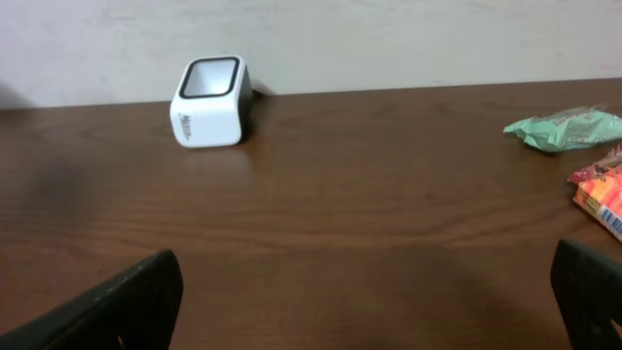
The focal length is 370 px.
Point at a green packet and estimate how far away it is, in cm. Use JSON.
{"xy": [578, 128], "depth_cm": 40.4}
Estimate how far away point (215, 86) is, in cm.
48.8
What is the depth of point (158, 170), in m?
0.45
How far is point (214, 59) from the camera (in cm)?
52.2
